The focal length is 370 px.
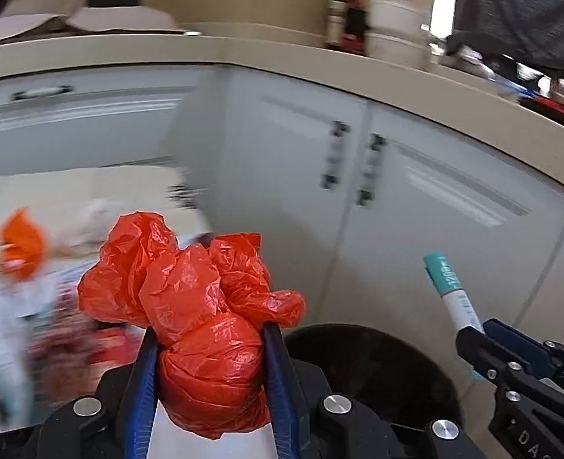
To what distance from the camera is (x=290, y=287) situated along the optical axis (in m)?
0.802

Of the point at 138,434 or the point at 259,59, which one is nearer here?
the point at 138,434

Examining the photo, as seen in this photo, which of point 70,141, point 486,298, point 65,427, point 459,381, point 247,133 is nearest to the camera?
point 65,427

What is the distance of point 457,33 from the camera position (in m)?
0.808

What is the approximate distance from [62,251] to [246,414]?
245 mm

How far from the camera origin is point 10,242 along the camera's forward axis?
8.59 inches

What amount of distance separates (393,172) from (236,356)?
50.7 cm

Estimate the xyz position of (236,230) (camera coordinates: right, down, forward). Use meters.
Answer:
(-0.115, 0.003, 0.919)

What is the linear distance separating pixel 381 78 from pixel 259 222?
1.480ft

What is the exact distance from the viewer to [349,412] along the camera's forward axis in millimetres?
74

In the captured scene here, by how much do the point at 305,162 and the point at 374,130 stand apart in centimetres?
16.9

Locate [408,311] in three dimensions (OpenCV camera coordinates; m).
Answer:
(0.215, 0.131, 0.575)

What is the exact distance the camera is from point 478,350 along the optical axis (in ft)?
0.555

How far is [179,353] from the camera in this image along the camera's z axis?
0.314 ft

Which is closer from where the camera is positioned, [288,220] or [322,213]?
[322,213]

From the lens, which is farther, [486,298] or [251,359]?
[486,298]

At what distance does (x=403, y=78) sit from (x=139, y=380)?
502 mm

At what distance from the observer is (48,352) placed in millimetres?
150

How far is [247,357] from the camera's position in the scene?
99mm

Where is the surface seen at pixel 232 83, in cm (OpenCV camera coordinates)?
(-10.3, -33.9, 79.4)

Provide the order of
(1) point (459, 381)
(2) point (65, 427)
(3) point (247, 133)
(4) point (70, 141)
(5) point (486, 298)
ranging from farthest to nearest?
1. (3) point (247, 133)
2. (4) point (70, 141)
3. (1) point (459, 381)
4. (5) point (486, 298)
5. (2) point (65, 427)

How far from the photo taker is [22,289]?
21.4 centimetres

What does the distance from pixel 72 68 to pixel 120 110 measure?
0.463 feet
